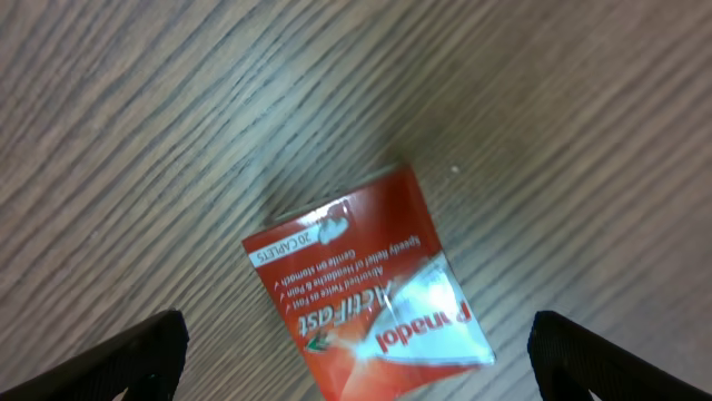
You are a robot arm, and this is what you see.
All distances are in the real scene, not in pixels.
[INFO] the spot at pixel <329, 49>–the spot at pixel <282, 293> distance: 3.9 inches
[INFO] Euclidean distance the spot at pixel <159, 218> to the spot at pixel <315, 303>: 3.3 inches
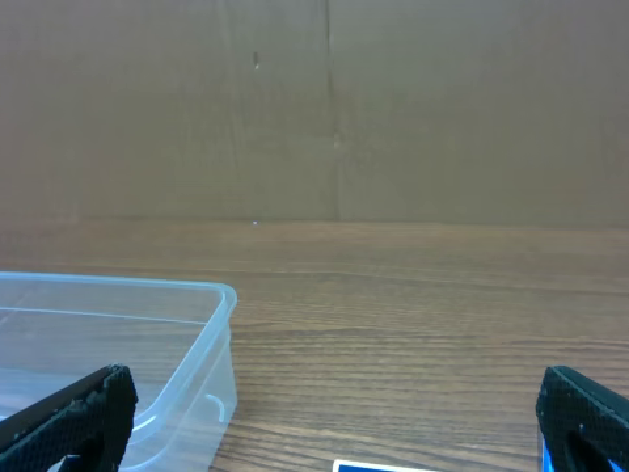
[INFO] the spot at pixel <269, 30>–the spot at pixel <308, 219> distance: 10.5 inches
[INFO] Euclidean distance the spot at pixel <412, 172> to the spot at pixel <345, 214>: 4.6 inches
